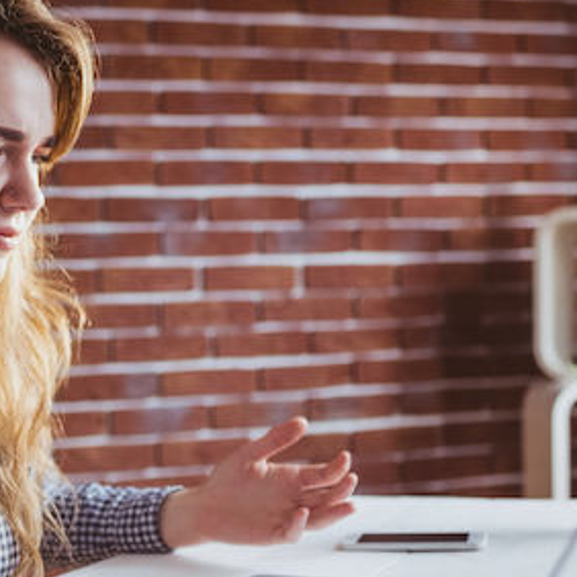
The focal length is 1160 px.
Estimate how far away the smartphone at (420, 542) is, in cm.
144.3
